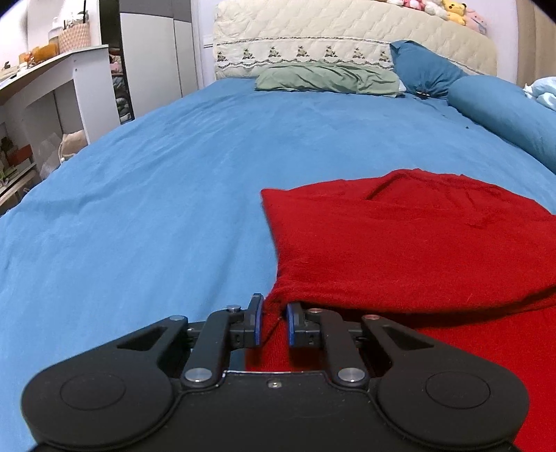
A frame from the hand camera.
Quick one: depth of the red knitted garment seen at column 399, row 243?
Approx. 18.3 cm.
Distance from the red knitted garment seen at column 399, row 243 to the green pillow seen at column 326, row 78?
Approx. 102.2 cm.
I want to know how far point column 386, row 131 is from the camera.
Approx. 46.9 cm.
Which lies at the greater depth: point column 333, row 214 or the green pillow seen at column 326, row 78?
The green pillow seen at column 326, row 78.
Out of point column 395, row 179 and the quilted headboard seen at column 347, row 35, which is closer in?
Point column 395, row 179.
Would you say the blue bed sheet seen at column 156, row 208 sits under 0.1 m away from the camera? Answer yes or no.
No.
